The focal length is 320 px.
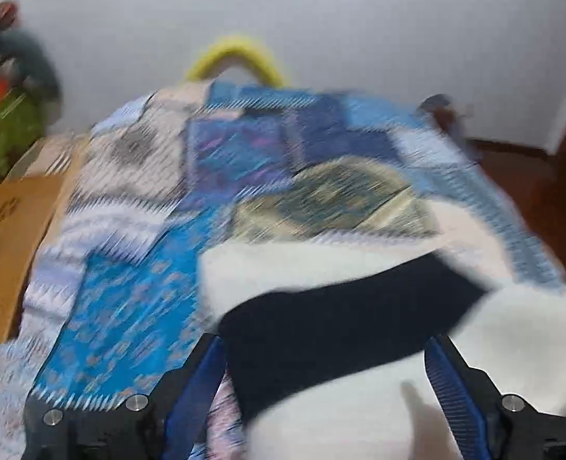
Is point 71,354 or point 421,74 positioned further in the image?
point 421,74

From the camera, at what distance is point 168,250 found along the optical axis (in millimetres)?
348

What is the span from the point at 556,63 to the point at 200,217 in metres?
2.21

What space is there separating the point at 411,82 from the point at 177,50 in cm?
112.2

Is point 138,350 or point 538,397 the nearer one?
point 538,397

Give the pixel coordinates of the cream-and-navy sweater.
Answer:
(351, 336)

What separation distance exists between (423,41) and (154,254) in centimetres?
152.8

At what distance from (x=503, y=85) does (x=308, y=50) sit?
1.16 meters

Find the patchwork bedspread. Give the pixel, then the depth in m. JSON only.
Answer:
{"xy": [132, 294], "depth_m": 0.309}

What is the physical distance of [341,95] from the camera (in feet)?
2.30

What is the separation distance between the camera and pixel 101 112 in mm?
1300

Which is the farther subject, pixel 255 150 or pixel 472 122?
pixel 472 122

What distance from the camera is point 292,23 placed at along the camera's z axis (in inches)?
46.16

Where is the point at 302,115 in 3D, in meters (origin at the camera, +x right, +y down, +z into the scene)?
(0.035, -0.240, 0.640)

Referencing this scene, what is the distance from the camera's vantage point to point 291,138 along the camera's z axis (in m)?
0.59

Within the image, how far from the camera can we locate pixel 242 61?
1254 millimetres

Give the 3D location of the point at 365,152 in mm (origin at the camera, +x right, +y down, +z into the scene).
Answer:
(147, -144, 562)

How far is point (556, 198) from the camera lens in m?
1.40

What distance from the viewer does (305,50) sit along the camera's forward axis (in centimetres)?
126.7
